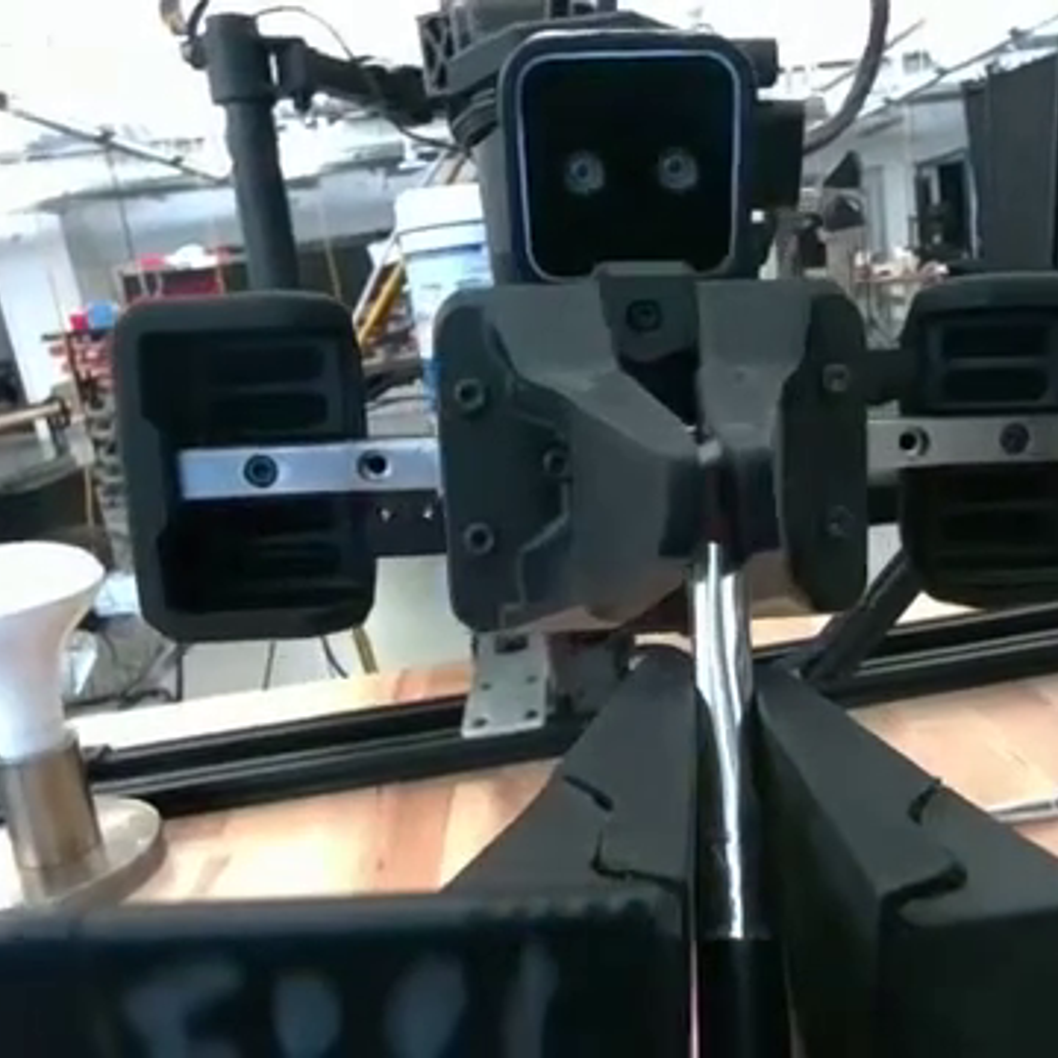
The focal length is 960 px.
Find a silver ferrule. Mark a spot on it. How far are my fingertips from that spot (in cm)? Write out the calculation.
Where the fingertips would meet: pixel (731, 704), depth ≈ 11.0 cm
Silver ferrule: pixel (42, 794), depth ≈ 47.4 cm
Ahead = object depth − fingertip depth = 47.4 − 11.0 = 36.4 cm
Right of the fingertips ≈ -31.2 cm
Down from the fingertips ≈ 11.0 cm
Distance = √(ahead² + right² + down²) = √(36.4² + (-31.2)² + 11.0²) = 49.2 cm
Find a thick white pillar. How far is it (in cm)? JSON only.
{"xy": [30, 263], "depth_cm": 412.0}
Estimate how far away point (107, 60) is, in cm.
395.2
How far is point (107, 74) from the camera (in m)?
3.98
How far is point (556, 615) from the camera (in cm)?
14.3
